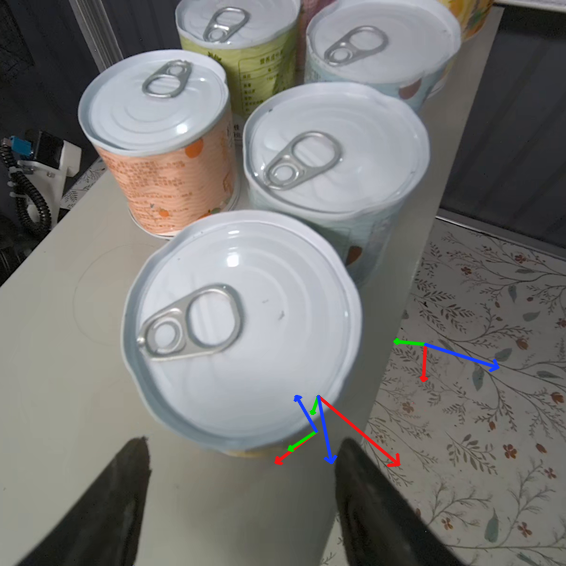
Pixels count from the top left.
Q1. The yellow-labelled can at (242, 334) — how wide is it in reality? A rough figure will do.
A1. 7 cm.

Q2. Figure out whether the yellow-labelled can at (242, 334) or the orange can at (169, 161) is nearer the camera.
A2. The yellow-labelled can.

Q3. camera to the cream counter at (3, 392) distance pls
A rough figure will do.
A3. 16 cm.

